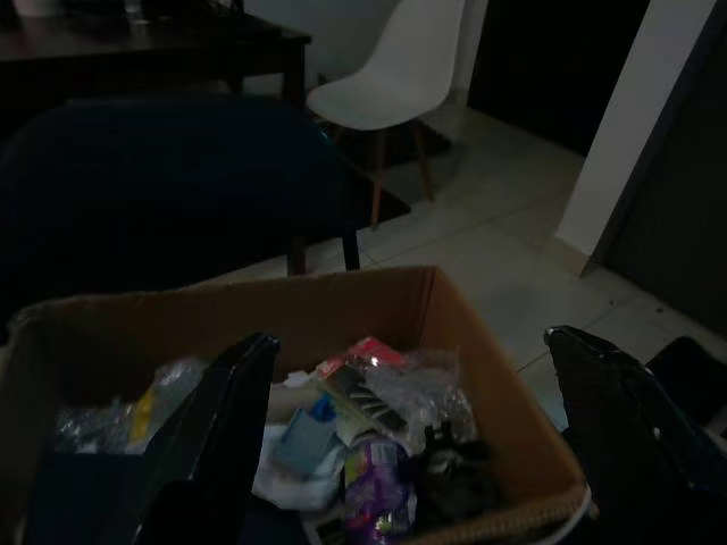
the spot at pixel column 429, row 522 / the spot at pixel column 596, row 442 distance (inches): 15.0
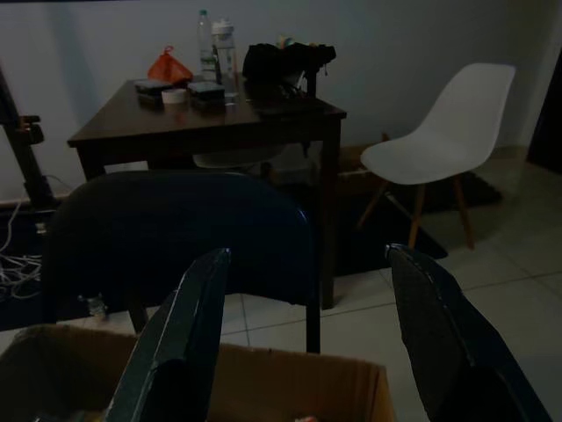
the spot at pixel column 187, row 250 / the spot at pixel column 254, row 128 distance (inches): 17.8
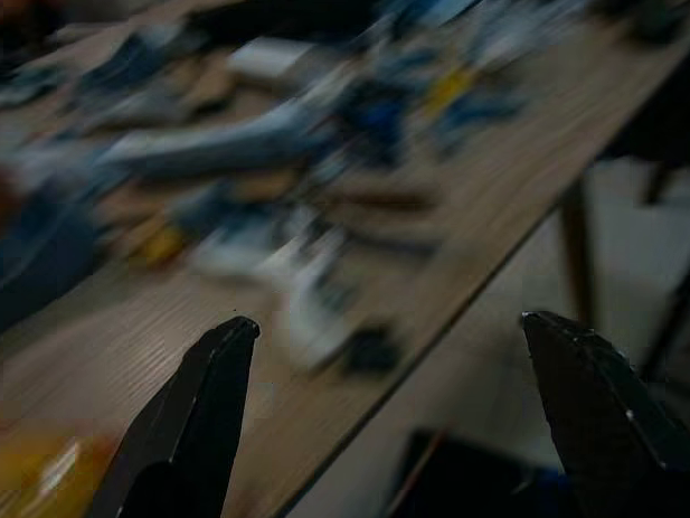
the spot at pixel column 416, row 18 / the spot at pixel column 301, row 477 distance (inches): 15.9
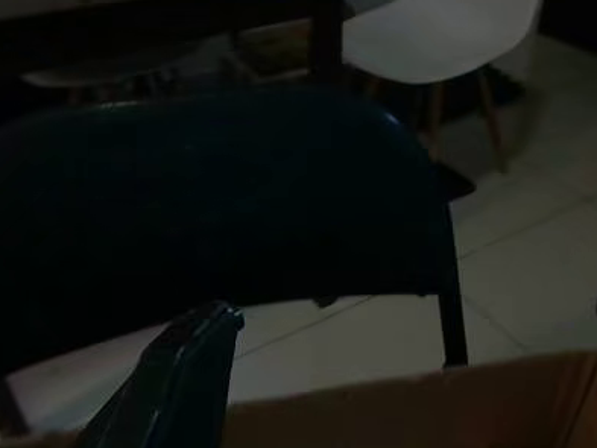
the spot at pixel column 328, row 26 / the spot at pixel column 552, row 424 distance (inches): 26.0
